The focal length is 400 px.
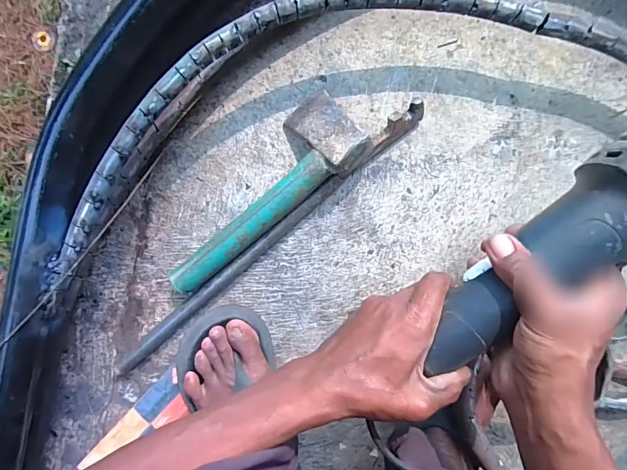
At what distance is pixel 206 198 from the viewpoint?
0.45 meters

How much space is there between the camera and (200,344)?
0.43 metres

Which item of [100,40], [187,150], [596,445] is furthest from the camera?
[187,150]

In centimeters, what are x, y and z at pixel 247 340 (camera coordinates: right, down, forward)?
(-7.3, 11.5, 42.9)

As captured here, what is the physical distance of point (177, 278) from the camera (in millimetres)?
420

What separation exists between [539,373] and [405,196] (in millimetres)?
242

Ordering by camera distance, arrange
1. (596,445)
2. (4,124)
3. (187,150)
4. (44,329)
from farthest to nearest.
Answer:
(4,124) > (187,150) > (44,329) > (596,445)

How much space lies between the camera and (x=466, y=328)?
29.9 centimetres

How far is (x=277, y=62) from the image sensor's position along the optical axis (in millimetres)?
449

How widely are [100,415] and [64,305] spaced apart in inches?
6.06

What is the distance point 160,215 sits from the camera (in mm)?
452

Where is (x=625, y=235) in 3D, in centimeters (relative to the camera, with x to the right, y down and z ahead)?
(20.0, 0.0, 28.0)

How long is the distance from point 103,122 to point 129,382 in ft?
1.01

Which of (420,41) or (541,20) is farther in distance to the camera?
(420,41)

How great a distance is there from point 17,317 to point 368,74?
0.45m

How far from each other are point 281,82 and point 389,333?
0.30m

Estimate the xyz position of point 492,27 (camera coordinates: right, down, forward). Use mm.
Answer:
(194, -227, 458)

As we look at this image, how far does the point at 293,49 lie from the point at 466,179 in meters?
0.24

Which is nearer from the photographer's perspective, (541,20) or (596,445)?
(596,445)

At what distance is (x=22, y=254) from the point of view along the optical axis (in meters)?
0.36

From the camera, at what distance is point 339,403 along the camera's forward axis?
286 mm

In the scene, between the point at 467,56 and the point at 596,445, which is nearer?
the point at 596,445

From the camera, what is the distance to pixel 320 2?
0.37 meters
